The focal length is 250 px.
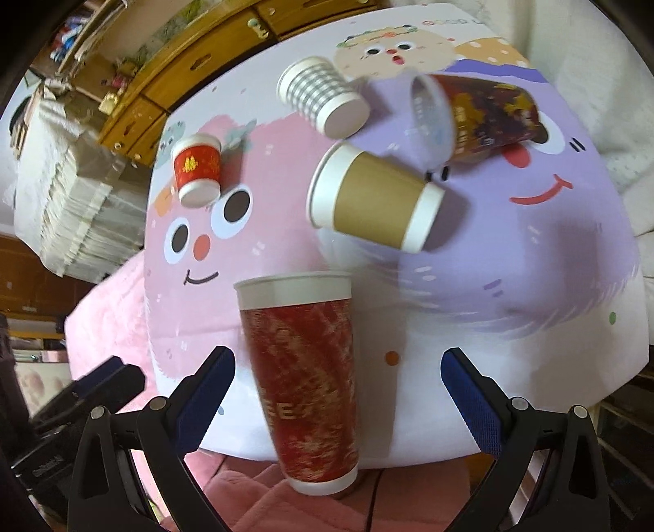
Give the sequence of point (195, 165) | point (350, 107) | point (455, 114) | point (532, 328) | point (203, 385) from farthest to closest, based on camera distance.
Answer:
point (195, 165) > point (350, 107) > point (532, 328) > point (455, 114) > point (203, 385)

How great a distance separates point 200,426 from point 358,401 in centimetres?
17.0

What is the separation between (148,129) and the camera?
70.9cm

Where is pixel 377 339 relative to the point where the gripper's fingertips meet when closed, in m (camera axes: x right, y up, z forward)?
(0.034, -0.017, 0.089)

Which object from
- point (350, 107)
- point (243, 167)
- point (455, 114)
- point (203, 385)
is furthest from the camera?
point (243, 167)

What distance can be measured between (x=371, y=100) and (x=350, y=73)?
7.6 centimetres

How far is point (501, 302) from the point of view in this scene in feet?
0.61

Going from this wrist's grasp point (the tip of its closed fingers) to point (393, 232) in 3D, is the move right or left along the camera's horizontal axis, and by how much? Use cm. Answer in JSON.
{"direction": "right", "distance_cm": 3.8}

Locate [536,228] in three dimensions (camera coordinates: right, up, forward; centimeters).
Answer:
(18.7, 4.8, 17.9)

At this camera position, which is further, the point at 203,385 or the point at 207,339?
the point at 207,339

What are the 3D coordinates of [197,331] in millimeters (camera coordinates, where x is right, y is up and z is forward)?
(-185, -68, 289)

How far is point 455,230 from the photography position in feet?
0.68

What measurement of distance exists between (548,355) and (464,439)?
4.35 inches

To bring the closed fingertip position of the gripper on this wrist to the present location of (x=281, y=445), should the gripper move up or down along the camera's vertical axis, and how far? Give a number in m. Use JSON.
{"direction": "down", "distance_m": 0.090}

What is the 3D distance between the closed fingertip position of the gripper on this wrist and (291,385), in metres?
0.05

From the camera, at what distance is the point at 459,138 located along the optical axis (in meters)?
0.15

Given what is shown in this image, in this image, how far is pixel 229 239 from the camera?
0.936 ft

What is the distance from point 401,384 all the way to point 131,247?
1.93 metres

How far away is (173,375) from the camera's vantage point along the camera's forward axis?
0.30m

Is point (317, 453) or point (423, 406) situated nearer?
point (317, 453)

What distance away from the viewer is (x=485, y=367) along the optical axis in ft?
0.60

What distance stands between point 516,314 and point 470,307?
46mm

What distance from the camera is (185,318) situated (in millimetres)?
300

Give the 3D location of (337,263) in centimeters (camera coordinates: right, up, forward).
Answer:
(-0.1, 1.5, 23.8)

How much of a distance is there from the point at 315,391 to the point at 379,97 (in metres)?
0.32

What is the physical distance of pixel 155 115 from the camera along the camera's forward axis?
665 mm

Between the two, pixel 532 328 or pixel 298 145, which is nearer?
pixel 532 328
